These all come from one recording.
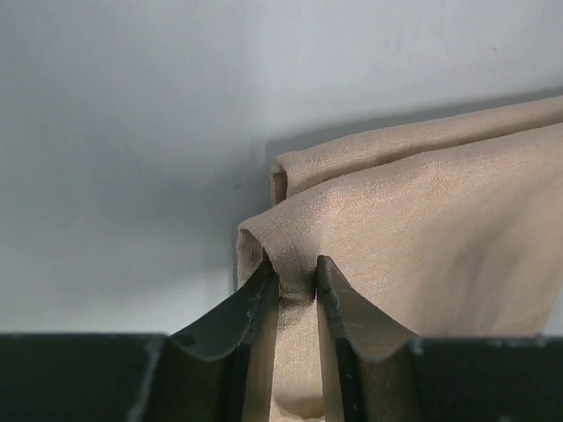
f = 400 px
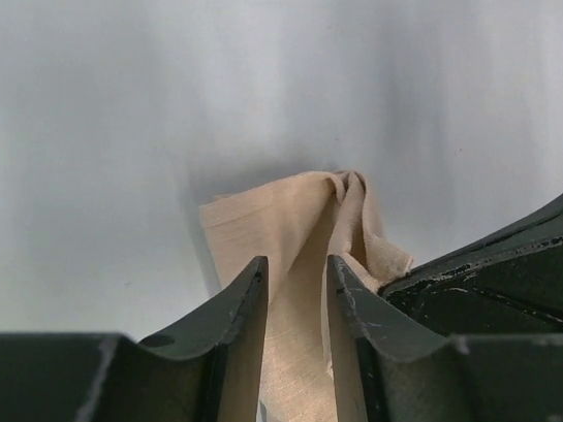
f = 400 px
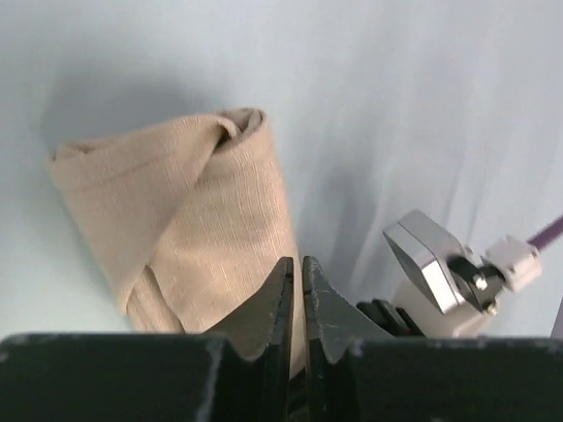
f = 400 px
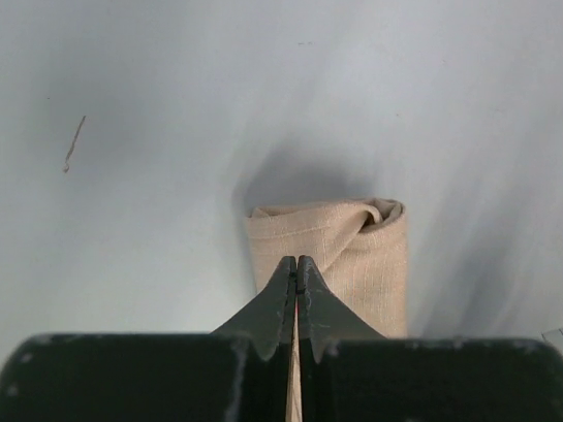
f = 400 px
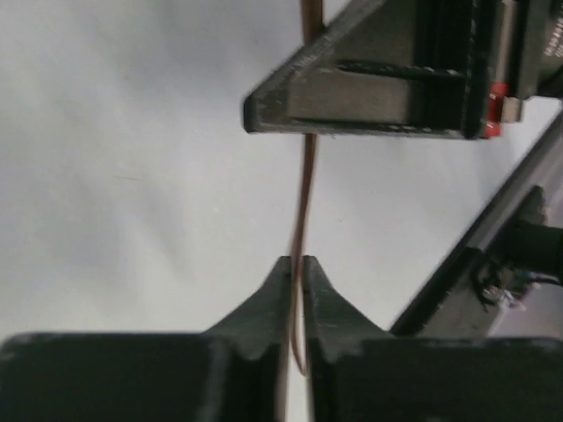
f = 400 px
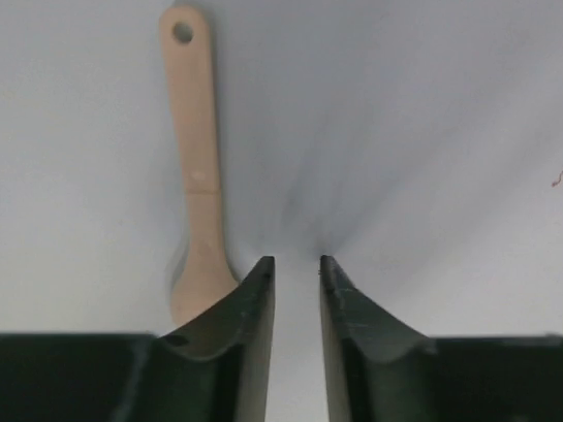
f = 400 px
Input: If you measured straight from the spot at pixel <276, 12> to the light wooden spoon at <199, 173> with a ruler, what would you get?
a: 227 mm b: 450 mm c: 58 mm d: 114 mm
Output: c: 58 mm
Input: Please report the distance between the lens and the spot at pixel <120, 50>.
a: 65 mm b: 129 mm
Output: b: 129 mm
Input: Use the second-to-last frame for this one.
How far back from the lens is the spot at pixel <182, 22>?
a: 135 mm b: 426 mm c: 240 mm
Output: c: 240 mm
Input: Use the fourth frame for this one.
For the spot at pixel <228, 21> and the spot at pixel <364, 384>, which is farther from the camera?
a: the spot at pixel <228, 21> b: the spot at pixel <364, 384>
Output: a: the spot at pixel <228, 21>
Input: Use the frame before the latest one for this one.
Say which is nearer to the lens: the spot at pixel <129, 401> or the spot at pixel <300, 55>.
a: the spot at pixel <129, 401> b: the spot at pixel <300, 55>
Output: a: the spot at pixel <129, 401>
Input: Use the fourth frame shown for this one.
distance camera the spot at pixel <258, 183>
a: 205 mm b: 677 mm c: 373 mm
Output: a: 205 mm
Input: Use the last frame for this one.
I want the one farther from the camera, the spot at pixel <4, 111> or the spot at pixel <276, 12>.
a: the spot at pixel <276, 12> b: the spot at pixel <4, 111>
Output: b: the spot at pixel <4, 111>
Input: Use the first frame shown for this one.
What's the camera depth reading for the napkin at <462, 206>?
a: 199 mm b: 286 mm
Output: a: 199 mm
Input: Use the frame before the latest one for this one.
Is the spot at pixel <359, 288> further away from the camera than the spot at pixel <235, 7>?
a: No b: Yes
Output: b: Yes
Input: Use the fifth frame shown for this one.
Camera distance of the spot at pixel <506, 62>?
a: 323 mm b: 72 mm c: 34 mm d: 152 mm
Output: d: 152 mm
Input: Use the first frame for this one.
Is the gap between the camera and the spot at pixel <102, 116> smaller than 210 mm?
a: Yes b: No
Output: a: Yes
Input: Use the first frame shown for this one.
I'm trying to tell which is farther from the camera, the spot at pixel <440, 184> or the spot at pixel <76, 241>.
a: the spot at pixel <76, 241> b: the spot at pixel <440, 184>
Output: b: the spot at pixel <440, 184>
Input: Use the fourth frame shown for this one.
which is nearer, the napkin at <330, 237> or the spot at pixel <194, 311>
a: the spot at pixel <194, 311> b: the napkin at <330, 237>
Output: b: the napkin at <330, 237>
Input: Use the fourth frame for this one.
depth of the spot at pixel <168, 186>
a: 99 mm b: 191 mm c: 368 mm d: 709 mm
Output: b: 191 mm
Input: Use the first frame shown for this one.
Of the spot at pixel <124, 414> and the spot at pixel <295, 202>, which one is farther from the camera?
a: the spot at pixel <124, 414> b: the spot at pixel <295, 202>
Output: b: the spot at pixel <295, 202>
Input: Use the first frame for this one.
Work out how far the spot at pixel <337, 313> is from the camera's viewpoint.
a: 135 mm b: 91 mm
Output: b: 91 mm
